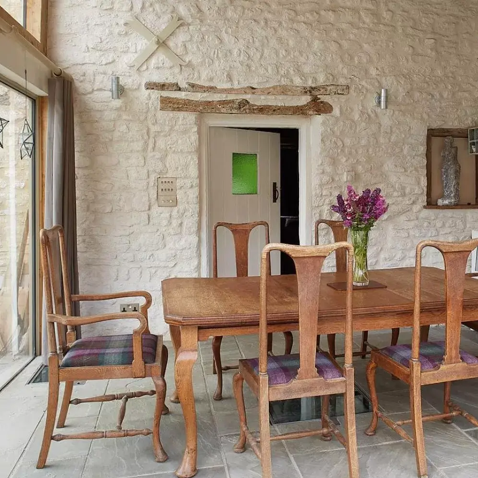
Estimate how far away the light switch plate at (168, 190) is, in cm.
516.0
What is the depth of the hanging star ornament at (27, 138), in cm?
412.9
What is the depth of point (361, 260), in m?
3.25
